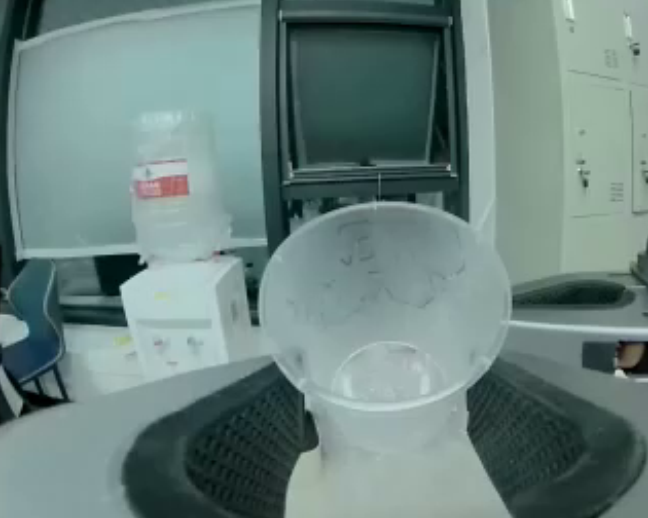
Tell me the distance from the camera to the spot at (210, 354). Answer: approx. 94.1cm
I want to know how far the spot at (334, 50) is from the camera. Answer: approx. 134.7cm
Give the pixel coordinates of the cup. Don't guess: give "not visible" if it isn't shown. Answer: (385, 309)
